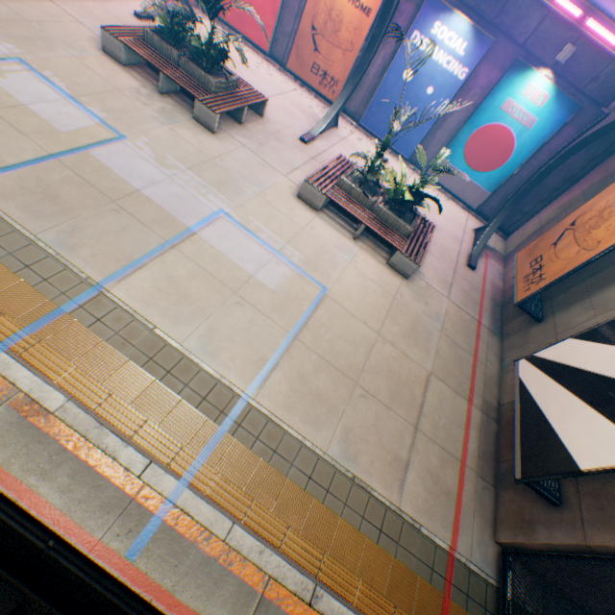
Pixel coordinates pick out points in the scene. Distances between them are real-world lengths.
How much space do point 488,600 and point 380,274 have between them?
6643mm

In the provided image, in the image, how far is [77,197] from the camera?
581cm

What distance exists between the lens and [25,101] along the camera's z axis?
21.5 ft

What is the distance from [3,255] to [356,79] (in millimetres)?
11610

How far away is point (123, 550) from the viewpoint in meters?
3.56

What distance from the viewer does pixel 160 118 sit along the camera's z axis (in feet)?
26.8

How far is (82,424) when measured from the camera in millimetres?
4023

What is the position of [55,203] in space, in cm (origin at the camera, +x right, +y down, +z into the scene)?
(-456, -188, 556)

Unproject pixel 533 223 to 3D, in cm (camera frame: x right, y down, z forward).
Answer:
(889, -330, 1208)

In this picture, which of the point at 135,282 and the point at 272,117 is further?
the point at 272,117

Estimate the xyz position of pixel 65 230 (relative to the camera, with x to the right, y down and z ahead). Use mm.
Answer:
(-4212, -1348, 5359)

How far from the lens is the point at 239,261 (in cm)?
659

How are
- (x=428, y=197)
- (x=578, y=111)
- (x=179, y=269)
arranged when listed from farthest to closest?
(x=578, y=111)
(x=428, y=197)
(x=179, y=269)

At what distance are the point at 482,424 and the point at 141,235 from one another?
8260 mm

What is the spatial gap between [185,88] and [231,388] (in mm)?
8168

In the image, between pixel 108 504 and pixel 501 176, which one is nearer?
pixel 108 504

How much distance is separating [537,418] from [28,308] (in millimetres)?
8263

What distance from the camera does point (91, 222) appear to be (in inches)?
222

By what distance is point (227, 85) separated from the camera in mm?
9016

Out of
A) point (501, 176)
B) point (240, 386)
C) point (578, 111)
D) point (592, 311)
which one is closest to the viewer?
point (240, 386)

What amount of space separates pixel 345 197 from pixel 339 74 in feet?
24.2

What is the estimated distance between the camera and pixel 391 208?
8922 millimetres

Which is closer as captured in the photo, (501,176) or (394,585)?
(394,585)
